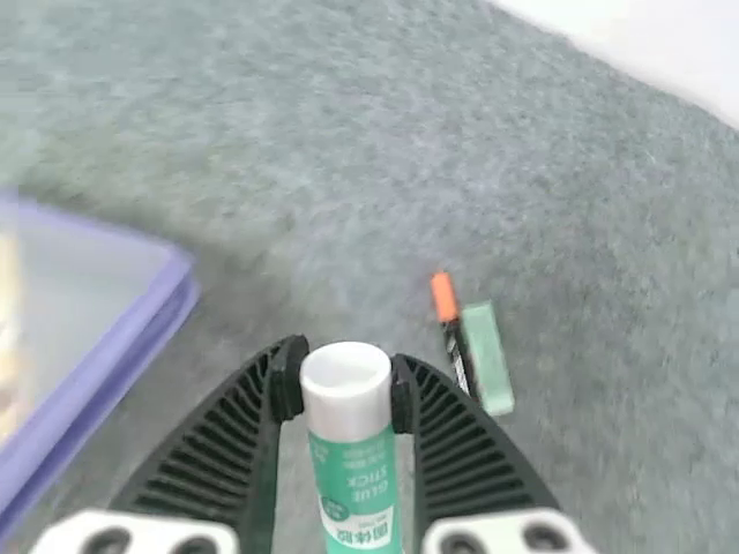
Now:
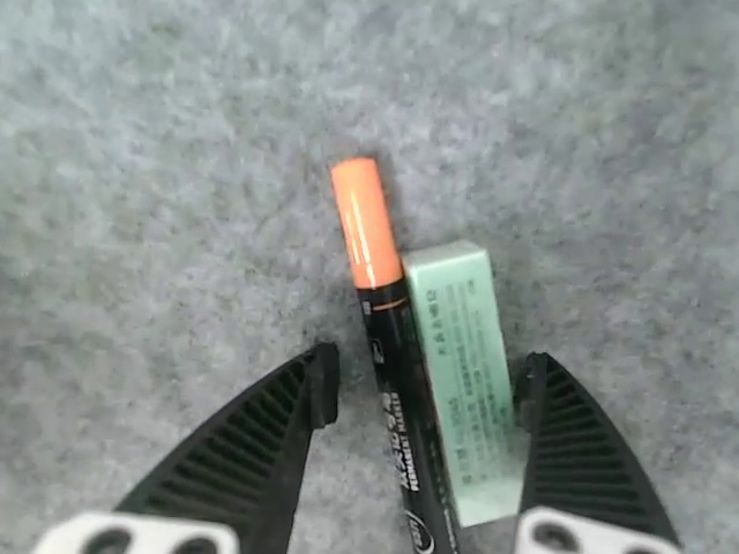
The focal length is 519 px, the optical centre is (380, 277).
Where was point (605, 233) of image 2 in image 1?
[539, 317]
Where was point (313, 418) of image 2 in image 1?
on the gripper
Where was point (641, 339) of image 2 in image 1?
[559, 360]
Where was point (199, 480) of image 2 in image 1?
on the gripper
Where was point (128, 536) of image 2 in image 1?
on the gripper
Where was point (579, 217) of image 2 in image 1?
[529, 311]
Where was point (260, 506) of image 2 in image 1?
on the gripper
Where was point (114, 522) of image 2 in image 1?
on the gripper
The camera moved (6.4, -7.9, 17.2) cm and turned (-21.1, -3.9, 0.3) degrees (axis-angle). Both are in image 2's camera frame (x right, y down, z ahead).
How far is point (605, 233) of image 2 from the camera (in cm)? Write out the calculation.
Match in image 1: (539, 317)
Lens distortion: small
With the camera's turn undone = (539, 317) rotated by (21.1, 3.9, -0.3) degrees = (586, 119)
Disparity in y = 119 - 233 = -114 px
Pixels from centre = 119 - 277 = -158 px
Depth = (focal length * move down - pixels from centre * move ahead) / disparity = (519 * (-7.9) - (-158) * 17.2) / (-114) = (-4100.1 - (-2717.6)) / (-114) = -1382.5 / (-114) = 12.1 cm
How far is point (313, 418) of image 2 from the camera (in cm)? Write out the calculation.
Match in image 1: it moves with the camera, so can't triangulate
Estimated depth: about 10.7 cm
